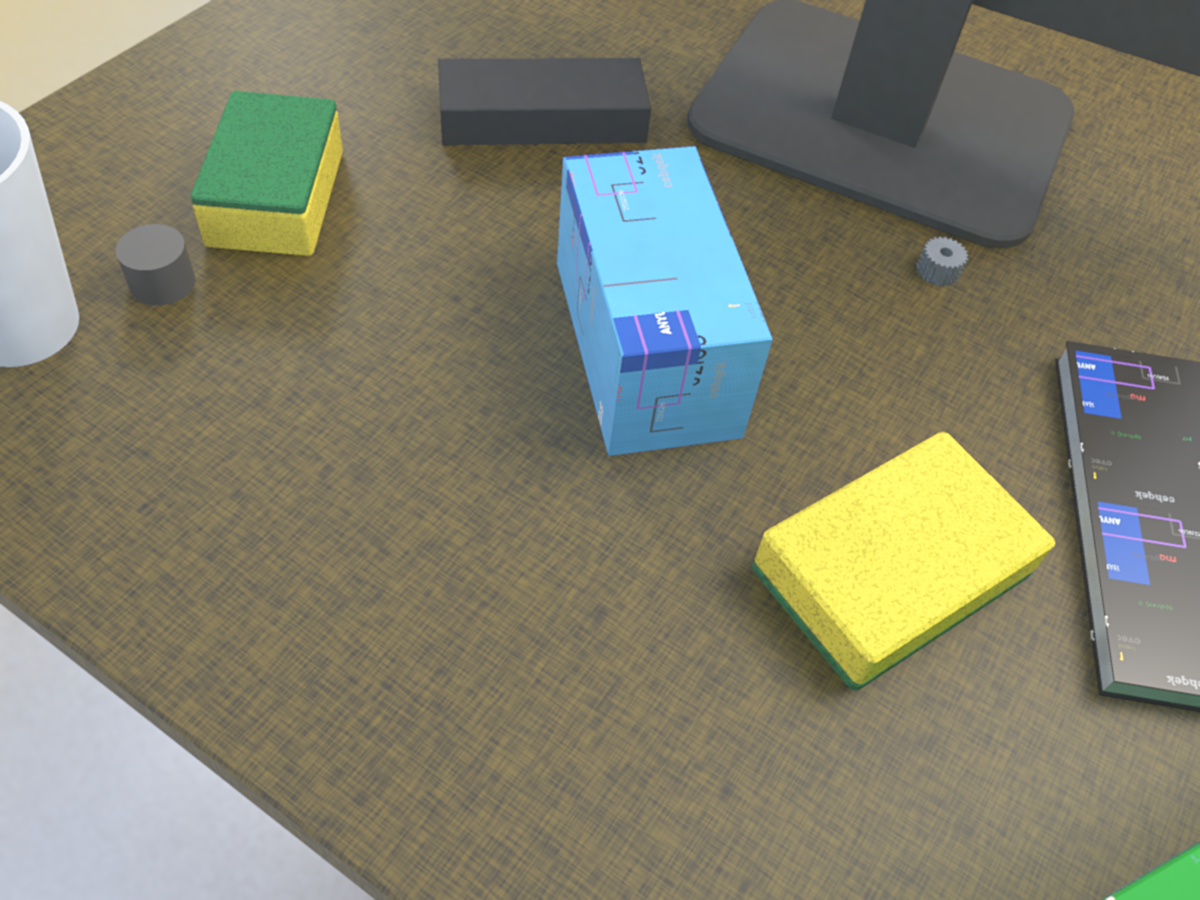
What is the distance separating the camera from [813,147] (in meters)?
0.671

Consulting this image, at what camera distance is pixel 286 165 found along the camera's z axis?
0.588 metres

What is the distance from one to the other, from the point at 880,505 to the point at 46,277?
0.398m

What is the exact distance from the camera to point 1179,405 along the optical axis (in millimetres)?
563

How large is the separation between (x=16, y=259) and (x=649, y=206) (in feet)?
0.946

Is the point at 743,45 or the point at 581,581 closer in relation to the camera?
the point at 581,581

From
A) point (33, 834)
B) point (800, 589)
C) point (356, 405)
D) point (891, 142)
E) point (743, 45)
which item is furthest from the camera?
point (33, 834)

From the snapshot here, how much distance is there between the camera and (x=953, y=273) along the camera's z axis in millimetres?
616

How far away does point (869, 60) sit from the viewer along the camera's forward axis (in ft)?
2.130

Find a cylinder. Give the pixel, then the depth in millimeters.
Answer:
(155,264), 553 millimeters

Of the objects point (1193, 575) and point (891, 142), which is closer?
point (1193, 575)

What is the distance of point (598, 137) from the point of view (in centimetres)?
66.9

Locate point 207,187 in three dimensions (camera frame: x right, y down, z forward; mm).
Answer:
(-204, -136, 573)

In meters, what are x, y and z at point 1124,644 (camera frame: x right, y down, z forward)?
(0.228, 0.084, 0.479)

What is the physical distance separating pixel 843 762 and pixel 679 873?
0.083 m

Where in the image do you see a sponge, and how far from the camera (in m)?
[268,173], 0.583 m

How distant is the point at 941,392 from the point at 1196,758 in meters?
0.208

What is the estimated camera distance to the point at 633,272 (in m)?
0.506

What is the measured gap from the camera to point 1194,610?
19.35 inches
